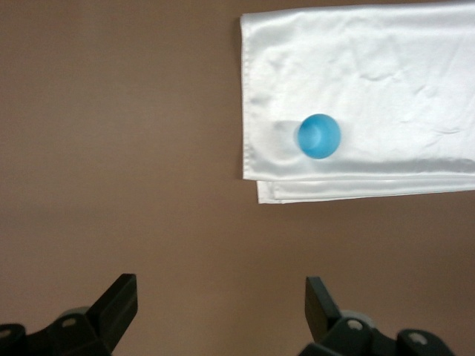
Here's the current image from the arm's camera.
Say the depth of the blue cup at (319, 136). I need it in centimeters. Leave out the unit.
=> 47.2
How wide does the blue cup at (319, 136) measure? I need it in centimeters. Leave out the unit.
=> 7.0
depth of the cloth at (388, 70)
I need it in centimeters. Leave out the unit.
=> 54.3
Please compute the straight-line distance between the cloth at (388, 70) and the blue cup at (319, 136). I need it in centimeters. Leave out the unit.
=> 21.8
